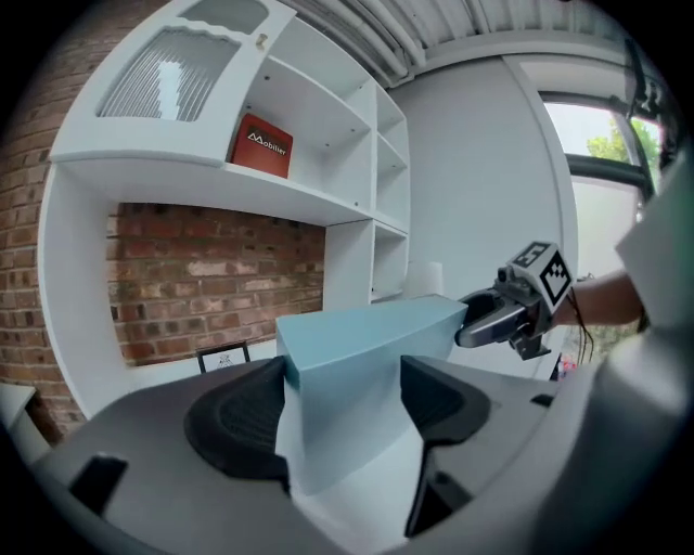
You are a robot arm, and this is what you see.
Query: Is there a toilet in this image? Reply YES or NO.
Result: NO
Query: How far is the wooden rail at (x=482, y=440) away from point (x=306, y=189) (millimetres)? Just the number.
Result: no wooden rail visible
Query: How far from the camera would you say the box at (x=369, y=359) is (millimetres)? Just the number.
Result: 82
